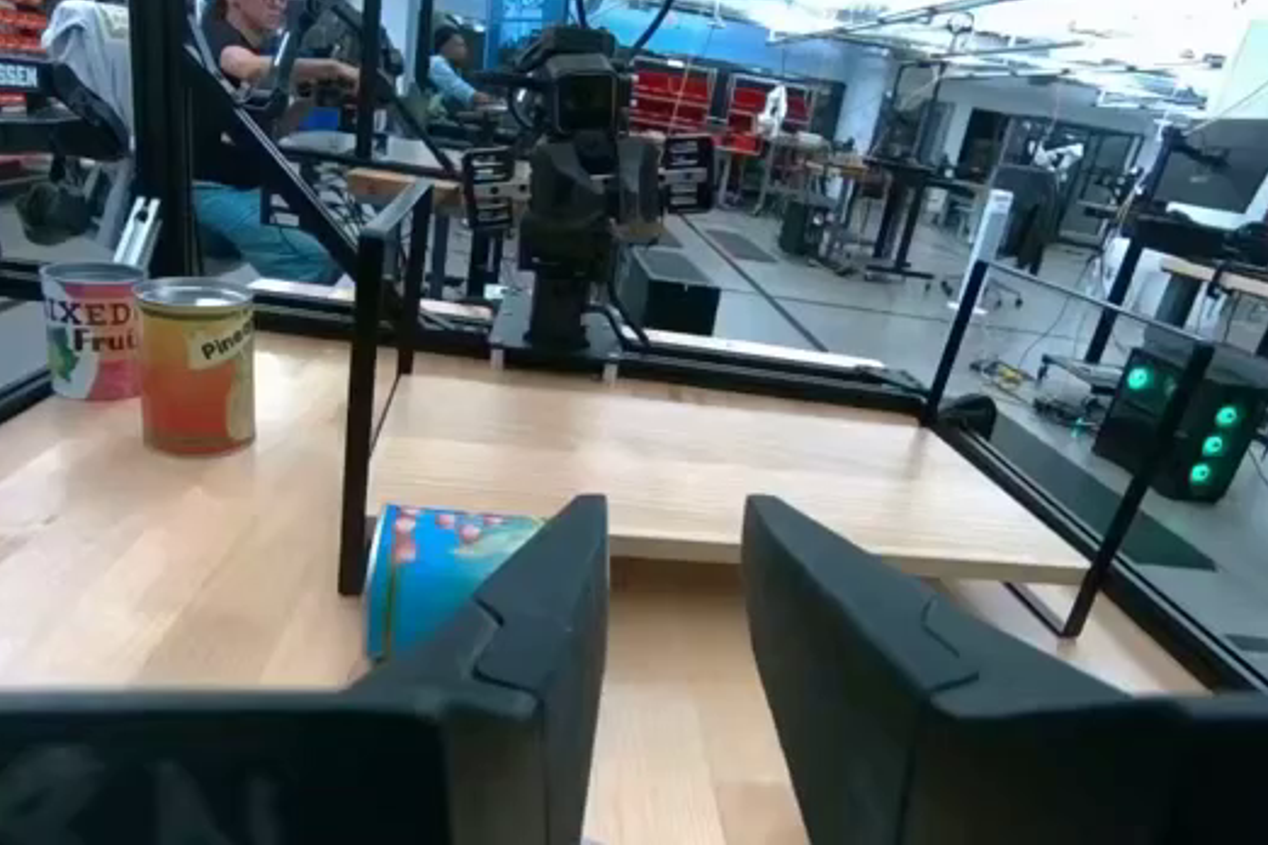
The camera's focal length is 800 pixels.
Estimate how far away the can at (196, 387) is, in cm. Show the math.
Physical span ≈ 10.6 cm
Edges: (193, 279), (198, 452)
Apparent span = √((198 − 193)² + (452 − 279)²) = 173 px
Depth = focal length × physical span / apparent span = 800 × 10.6 / 173 = 49.0 cm
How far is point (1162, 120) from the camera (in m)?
3.342
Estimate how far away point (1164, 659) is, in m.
0.445
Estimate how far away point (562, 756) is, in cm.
6.4
